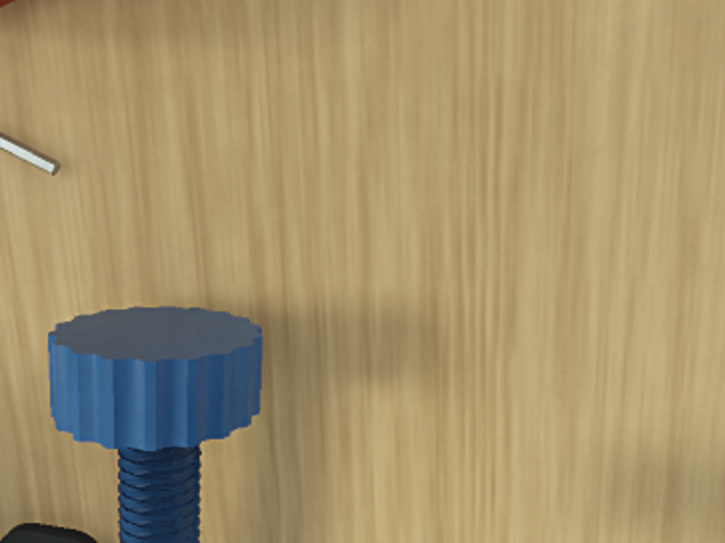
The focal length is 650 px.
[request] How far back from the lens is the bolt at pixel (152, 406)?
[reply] 105 millimeters
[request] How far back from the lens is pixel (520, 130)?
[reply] 134 millimeters
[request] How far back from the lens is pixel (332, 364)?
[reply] 143 millimeters
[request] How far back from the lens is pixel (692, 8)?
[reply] 130 millimeters
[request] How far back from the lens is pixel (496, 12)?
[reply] 130 millimeters
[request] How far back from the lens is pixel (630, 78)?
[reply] 132 millimeters
